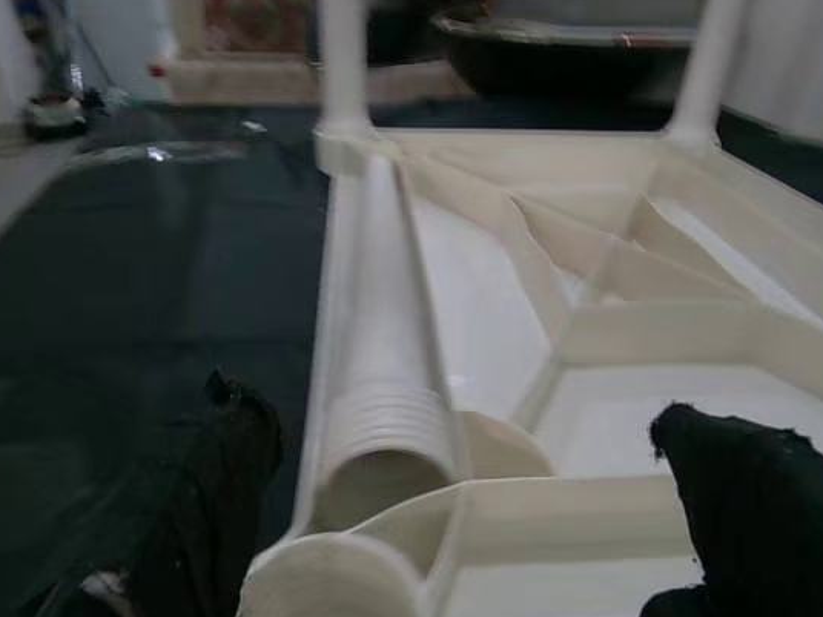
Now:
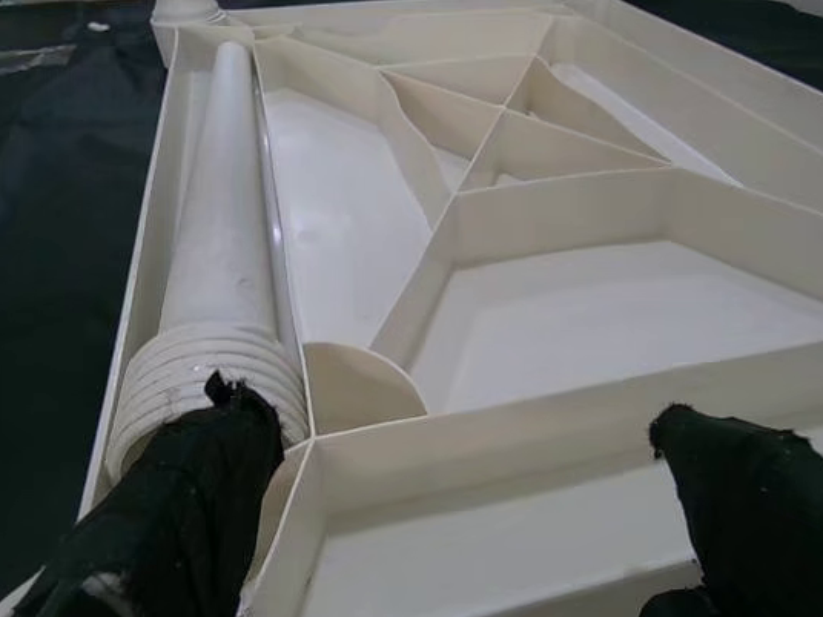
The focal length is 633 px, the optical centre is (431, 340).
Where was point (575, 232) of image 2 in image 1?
[673, 349]
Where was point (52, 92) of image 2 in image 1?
[232, 181]
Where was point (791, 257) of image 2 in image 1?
out of view
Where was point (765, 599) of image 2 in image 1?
on the gripper
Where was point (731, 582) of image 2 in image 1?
on the gripper
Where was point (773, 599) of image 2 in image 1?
on the gripper
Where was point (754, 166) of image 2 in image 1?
out of view
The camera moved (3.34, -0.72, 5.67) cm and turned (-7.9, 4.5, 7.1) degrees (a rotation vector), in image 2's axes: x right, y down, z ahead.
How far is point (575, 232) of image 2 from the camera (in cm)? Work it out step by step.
Same point in image 1: (673, 349)
Lens distortion: small
With the camera's turn undone = (673, 349) rotated by (7.9, -4.5, -7.1) degrees = (614, 236)
Parallax in x = 614 - 575 = 39 px
Pixels from centre = 614 - 431 = 183 px
Depth = (focal length × move right - pixels from centre × move ahead) / parallax = (633 × 3.34 - 183 × 5.67) / 39 = (2114.22 - 1037.61) / 39 = 1076.61 / 39 = 27.6 cm
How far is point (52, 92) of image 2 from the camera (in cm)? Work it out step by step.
Same point in image 1: (232, 181)
Lens distortion: small
With the camera's turn undone = (232, 181) rotated by (7.9, -4.5, -7.1) degrees = (140, 110)
Parallax in x = 140 - 52 = 88 px
Pixels from centre = 140 - 431 = -291 px
Depth = (focal length × move right - pixels from centre × move ahead) / parallax = (633 × 3.34 - (-291) × 5.67) / 88 = (2114.22 - (-1649.97)) / 88 = 3764.19 / 88 = 42.8 cm
